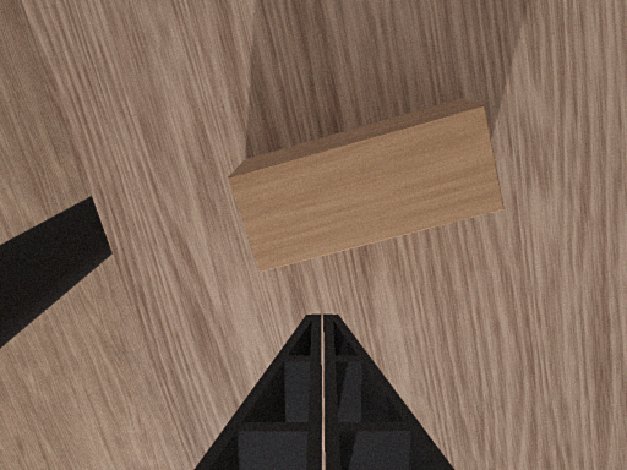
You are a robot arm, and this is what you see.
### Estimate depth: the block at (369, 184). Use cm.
27.7 centimeters

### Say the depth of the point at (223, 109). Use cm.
32.2 centimeters

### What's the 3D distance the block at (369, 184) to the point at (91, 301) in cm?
96.3 centimeters

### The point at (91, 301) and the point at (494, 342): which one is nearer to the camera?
the point at (494, 342)

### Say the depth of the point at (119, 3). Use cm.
30.7 centimeters

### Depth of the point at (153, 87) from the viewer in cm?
32.0 centimeters

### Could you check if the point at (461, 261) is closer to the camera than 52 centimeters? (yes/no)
yes

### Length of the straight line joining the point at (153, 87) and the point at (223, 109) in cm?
4.3 centimeters

